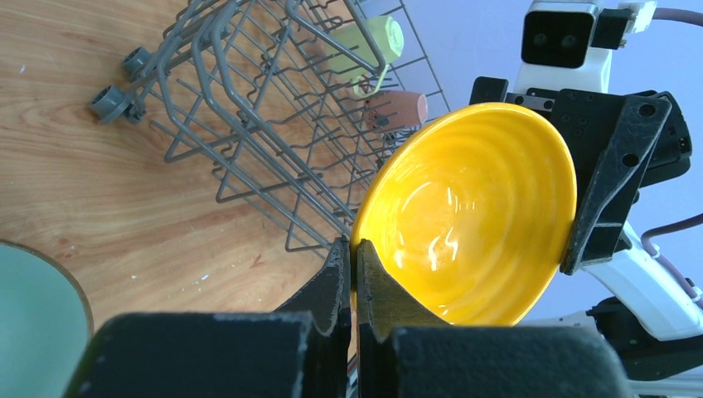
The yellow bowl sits 19.1 cm from the camera.
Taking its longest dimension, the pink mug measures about 11.6 cm.
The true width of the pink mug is 6.8 cm.
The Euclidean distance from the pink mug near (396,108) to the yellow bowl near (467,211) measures 47.4 cm.
